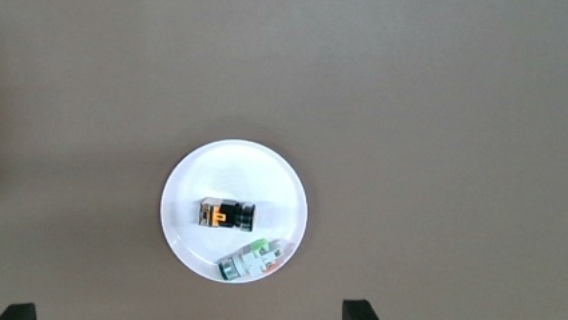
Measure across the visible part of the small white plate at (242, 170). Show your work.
Actual span ≈ 18.4 cm
Edge pixels: (161, 211), (306, 211)
Span in the image = 306 - 161 = 145 px
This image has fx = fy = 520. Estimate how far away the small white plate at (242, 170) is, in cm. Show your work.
Depth = focal length × actual span / span in the image = 520 × 18.4 / 145 = 66.0 cm
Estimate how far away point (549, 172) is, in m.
0.650
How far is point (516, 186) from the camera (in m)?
0.653
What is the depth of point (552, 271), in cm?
66.2
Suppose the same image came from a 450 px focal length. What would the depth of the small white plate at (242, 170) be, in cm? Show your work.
Depth = focal length × actual span / span in the image = 450 × 18.4 / 145 = 57.1 cm
